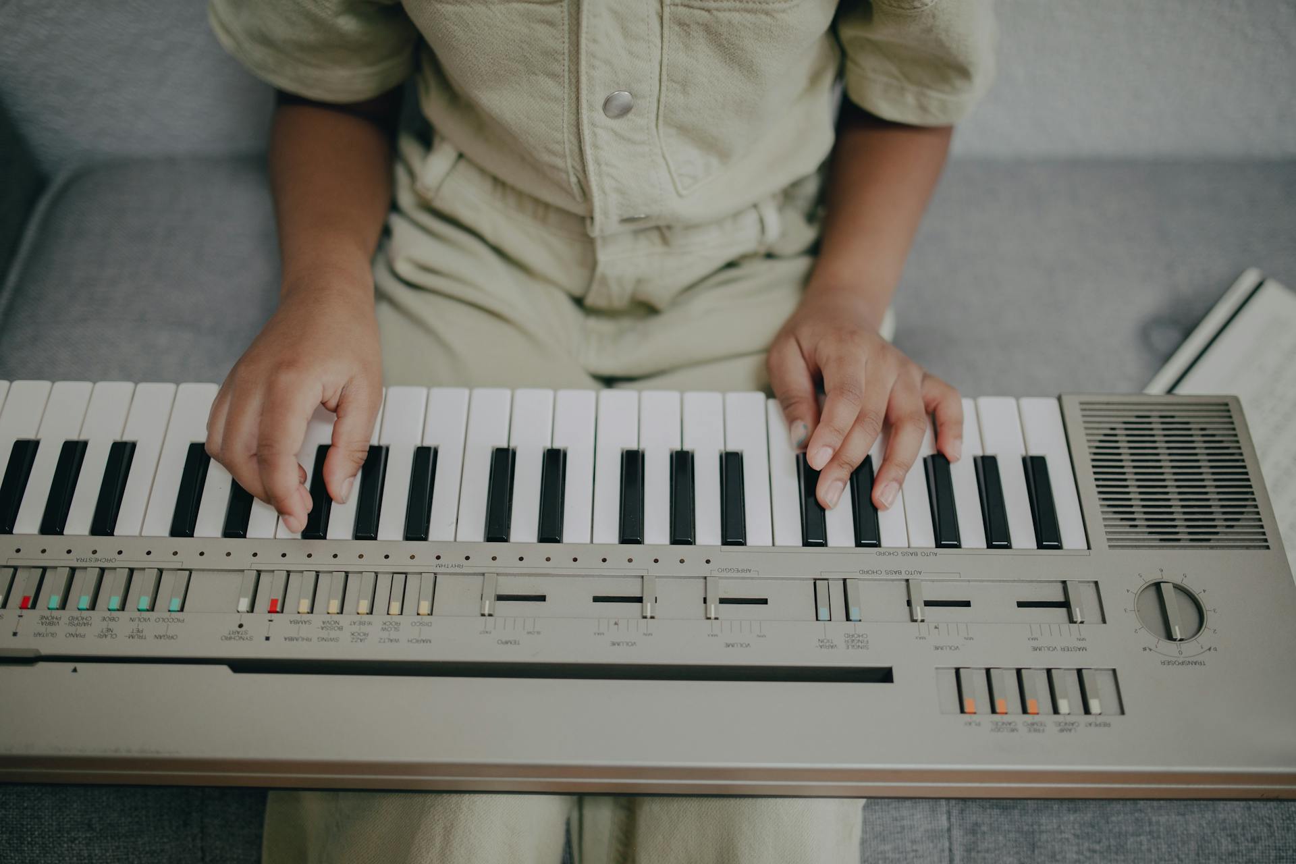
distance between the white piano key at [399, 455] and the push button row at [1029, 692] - 299 mm
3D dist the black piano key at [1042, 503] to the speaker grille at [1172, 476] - 66 mm
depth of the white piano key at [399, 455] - 456 mm
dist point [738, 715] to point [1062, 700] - 137 mm
